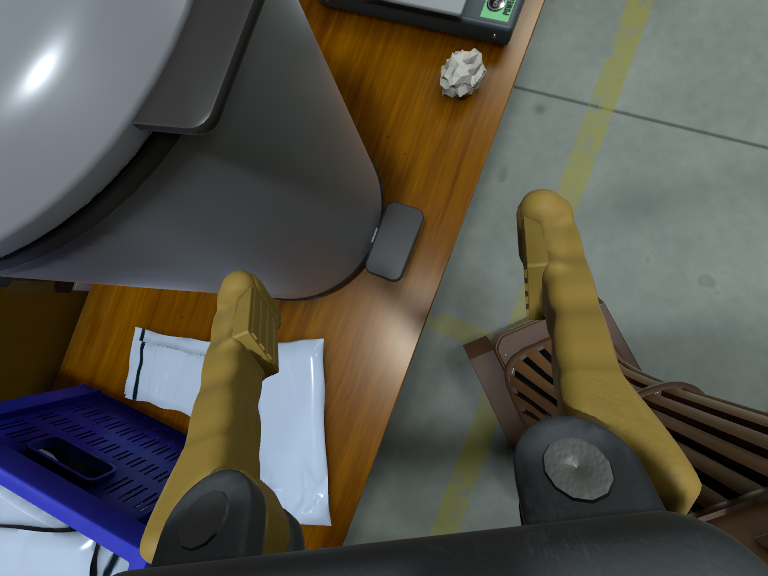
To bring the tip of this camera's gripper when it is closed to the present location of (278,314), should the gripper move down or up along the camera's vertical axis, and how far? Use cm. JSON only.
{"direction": "down", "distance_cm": 2.2}

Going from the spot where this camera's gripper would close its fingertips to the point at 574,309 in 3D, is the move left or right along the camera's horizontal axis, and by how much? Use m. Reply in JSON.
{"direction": "right", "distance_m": 0.043}

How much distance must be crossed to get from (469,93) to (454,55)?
0.158ft

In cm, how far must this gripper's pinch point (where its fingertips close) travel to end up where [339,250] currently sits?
21.1

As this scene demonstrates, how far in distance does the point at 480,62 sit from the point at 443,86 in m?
0.050

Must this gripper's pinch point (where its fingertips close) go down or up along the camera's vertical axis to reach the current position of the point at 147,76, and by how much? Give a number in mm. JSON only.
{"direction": "up", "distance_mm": 55}

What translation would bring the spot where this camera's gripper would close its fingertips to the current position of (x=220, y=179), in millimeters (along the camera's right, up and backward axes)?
(-76, 40, -19)

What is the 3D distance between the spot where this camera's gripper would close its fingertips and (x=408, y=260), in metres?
0.274

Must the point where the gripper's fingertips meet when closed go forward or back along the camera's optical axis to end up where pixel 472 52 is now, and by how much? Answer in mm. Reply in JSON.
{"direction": "forward", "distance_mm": 273}

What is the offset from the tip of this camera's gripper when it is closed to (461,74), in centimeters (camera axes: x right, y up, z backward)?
(9.5, 25.4, -28.0)

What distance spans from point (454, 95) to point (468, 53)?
0.047m

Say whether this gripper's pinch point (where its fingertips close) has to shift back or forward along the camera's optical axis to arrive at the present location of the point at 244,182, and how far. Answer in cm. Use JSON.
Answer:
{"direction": "forward", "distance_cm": 3.3}

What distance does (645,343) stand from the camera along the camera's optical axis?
115.4cm

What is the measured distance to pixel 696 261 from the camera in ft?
3.760

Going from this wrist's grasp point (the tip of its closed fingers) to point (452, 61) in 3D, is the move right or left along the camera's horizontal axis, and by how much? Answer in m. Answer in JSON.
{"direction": "right", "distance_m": 0.084}

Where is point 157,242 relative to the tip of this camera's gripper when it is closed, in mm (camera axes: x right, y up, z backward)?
(-109, 11, -24)

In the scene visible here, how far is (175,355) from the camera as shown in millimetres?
479

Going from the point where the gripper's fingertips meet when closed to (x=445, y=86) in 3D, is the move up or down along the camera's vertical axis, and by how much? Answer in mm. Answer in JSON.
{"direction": "up", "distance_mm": 252}

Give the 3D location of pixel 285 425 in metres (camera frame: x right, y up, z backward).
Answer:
(-0.131, -0.182, -0.444)

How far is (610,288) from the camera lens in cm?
118.4
